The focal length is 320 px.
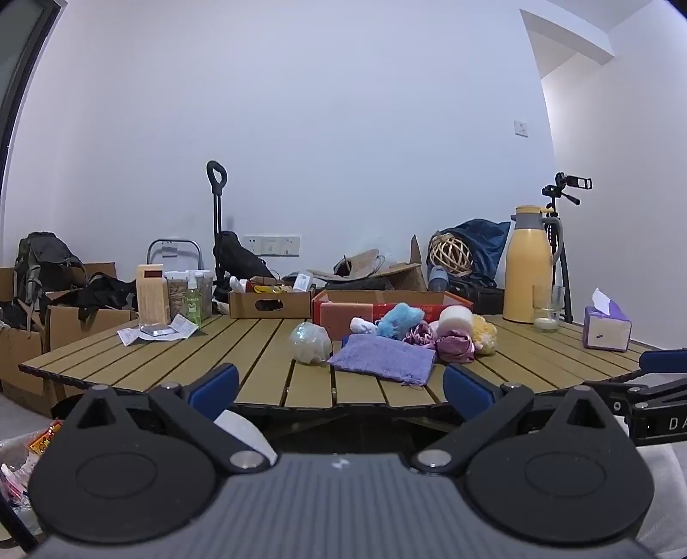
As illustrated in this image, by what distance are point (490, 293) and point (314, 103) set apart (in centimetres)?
112.3

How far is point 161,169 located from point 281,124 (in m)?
0.62

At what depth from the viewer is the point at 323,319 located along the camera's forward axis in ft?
1.91

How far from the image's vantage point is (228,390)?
128mm

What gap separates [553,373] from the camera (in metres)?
0.39

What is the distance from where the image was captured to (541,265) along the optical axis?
2.284ft

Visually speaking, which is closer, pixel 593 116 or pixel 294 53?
pixel 294 53

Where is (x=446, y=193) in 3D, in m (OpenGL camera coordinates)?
(0.481, 0.434, -1.387)

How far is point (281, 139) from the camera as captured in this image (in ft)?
4.35

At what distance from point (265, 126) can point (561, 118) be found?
267.1cm

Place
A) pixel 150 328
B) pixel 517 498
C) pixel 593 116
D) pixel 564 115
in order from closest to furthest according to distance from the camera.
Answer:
pixel 517 498, pixel 150 328, pixel 593 116, pixel 564 115

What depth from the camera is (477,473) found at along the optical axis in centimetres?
5.2

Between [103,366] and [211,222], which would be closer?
[103,366]

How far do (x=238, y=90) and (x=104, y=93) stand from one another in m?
0.89

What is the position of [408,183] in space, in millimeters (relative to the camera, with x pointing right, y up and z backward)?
(301, 466, -1375)

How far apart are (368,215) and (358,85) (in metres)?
0.65

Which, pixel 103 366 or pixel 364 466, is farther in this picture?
pixel 103 366

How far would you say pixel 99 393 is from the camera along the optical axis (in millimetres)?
74

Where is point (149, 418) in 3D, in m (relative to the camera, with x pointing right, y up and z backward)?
(-0.060, -0.041, -0.081)

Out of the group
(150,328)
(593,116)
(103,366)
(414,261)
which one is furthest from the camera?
(593,116)

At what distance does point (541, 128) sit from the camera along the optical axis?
137.7 centimetres

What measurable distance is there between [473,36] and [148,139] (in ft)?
6.10

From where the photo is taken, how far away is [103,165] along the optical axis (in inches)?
49.57
